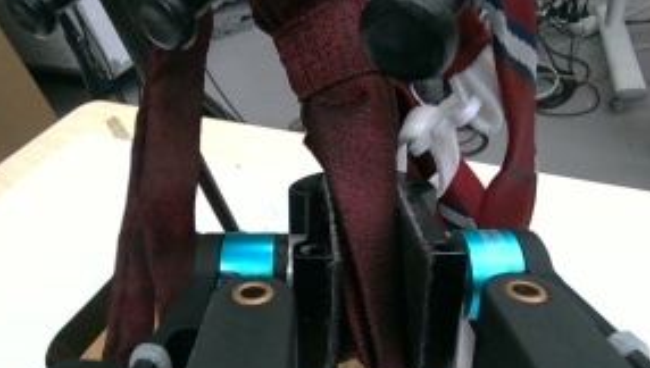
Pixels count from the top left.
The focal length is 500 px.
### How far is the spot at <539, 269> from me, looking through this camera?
8.0 cm

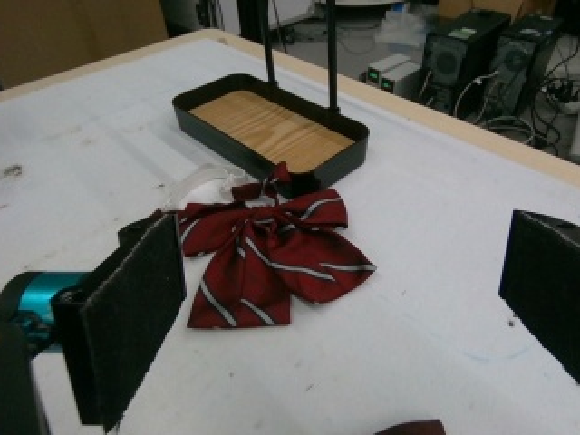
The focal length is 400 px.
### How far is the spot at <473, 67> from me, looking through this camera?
147.5 cm

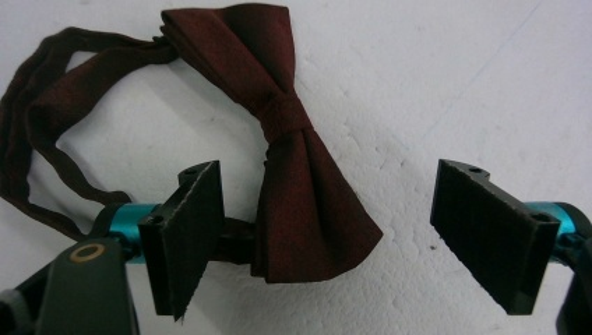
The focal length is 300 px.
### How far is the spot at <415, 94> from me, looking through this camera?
14.9 cm

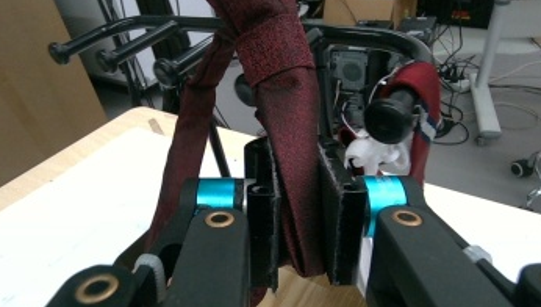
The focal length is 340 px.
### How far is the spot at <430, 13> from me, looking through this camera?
242.9 cm

